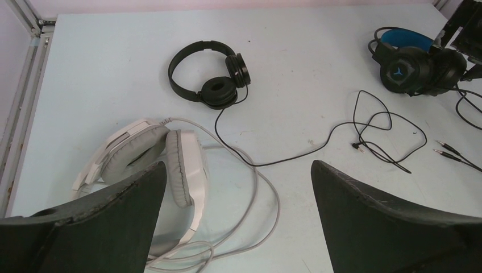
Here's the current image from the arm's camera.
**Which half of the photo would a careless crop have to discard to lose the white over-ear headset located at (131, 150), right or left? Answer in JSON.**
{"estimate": "left"}

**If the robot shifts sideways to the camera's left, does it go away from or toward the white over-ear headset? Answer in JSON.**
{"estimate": "toward"}

